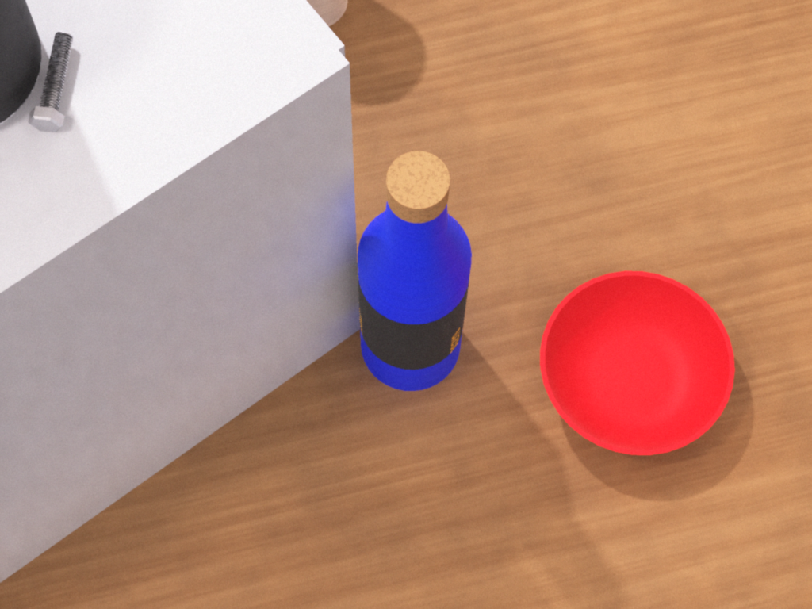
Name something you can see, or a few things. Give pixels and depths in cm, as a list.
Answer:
- bolt [53,86]: 66.7 cm
- bowl [637,362]: 97.7 cm

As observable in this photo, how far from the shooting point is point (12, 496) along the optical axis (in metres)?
0.831

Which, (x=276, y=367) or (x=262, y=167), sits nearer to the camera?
(x=262, y=167)

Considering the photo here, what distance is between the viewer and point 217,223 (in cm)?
72.6

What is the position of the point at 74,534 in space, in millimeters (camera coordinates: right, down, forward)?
(-191, 132, 939)

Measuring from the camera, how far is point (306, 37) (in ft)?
2.256

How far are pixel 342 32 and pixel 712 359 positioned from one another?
320 mm

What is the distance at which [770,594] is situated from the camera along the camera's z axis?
3.057 ft

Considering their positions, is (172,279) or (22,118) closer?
(22,118)

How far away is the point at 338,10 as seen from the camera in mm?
1049

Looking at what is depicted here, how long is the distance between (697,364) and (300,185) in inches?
12.71

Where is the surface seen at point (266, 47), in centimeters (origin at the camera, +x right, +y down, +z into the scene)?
(-5.9, -10.8, 68.6)

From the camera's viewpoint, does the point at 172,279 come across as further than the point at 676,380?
No

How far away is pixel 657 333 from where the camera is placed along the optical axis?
38.67 inches

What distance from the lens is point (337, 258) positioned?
86.2 centimetres

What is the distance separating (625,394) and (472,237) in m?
0.136

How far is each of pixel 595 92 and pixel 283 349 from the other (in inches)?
10.96

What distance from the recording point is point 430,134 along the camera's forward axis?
3.392 ft
